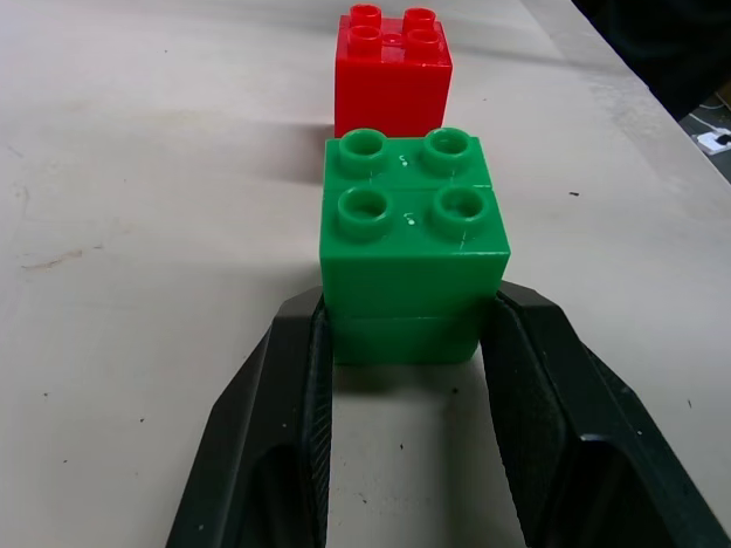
**Question:** Has the surface at 176,282 got more than 200mm of space between it and the camera? Reply YES or NO.
**Answer:** NO

**Question:** Determine whether the surface at 361,237 is located at a distance greater than 200mm from the camera. Reply YES or NO.
**Answer:** NO

**Question:** Range to the surface at 266,90, in mm?
**Answer:** Around 175mm

